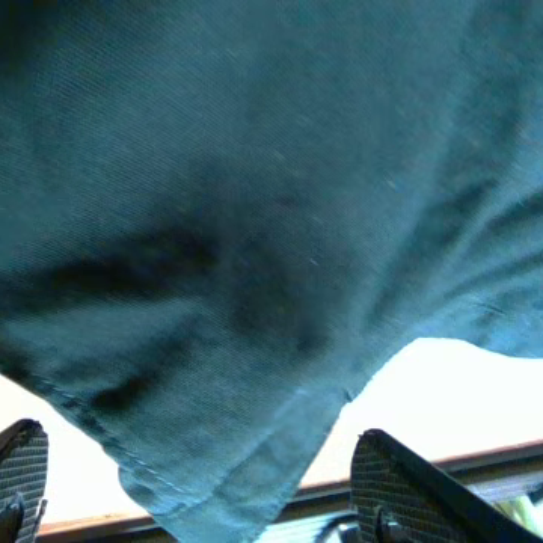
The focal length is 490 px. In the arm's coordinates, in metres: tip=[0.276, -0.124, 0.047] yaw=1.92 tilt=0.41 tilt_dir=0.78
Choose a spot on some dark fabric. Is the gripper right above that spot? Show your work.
Dark fabric: at (213, 193)
Where the gripper would land: (167, 262)
Offset right in the picture ≈ 0.012 m
Offset up in the picture ≈ 0.018 m
Picture right, in the arm's axes = (cos(yaw), sin(yaw)) = (cos(1.92), sin(1.92)) = (-0.342, 0.940)
Picture up, in the arm's axes = (-sin(yaw), cos(yaw)) = (-0.940, -0.342)
Move = offset right × picture right + offset up × picture up = 0.012 × (-0.342, 0.940) + 0.018 × (-0.940, -0.342) = (-0.021, 0.005) m
Target = tip + move = (0.276, -0.124) + (-0.021, 0.005) = (0.255, -0.119) m
Distance to move = √((-0.021)² + 0.005²) = 0.022 m
Lined up (within 0.02 m)? 0.022 ≥ 0.02, so no
